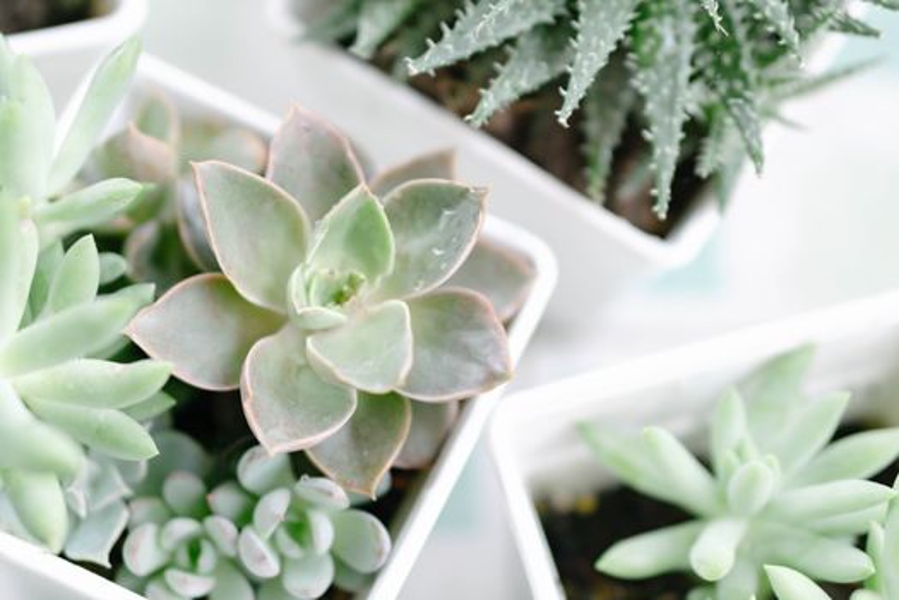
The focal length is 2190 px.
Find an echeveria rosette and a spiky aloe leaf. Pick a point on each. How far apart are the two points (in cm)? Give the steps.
Echeveria rosette: pixel (333, 304), depth ≈ 50.9 cm
Spiky aloe leaf: pixel (605, 124), depth ≈ 60.2 cm
Gap in the image plane ≈ 8.6 cm
Depth gap = 60.2 − 50.9 = 9.3 cm
Total distance = √(gap in the image plane² + depth gap²) = √(8.6² + 9.3²) = 12.7 cm
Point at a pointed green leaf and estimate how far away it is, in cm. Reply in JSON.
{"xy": [202, 331], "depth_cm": 49.9}
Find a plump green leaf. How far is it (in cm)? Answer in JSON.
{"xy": [95, 112], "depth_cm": 50.0}
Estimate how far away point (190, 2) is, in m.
0.71
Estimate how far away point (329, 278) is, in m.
0.51
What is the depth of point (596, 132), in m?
0.60
